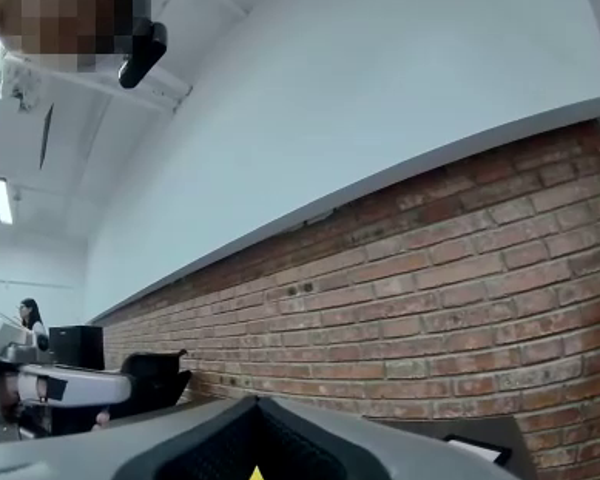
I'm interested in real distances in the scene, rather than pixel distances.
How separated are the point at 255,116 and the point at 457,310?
983 mm

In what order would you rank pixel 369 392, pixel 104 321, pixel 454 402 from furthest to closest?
pixel 104 321
pixel 369 392
pixel 454 402

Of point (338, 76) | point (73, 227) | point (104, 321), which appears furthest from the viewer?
point (73, 227)

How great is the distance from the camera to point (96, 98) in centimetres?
145.3

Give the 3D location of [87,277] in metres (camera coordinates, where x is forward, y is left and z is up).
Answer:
(2.684, 3.263, -0.440)

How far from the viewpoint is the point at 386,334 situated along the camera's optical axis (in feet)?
2.02

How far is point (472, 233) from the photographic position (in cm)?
56.2

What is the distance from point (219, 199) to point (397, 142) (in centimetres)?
69.4

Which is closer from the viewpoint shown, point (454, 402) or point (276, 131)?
point (454, 402)

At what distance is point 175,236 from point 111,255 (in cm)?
143.8

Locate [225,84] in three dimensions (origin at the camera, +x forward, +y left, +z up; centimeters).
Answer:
(117.3, 37.1, 87.8)

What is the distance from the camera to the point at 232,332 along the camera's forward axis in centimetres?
93.8

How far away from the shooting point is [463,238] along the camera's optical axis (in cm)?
57.3

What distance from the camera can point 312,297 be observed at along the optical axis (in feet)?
2.54

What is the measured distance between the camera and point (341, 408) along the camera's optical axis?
61.4cm

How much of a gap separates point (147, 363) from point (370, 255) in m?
0.98

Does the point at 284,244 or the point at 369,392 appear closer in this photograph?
the point at 369,392

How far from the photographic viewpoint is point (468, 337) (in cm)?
50.3

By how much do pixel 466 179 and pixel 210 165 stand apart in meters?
1.00

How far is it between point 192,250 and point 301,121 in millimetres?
715

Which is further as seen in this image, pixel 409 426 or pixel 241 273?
pixel 241 273

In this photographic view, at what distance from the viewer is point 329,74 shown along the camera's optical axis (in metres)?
0.77

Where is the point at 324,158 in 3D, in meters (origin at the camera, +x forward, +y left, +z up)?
(0.706, -0.076, 0.244)
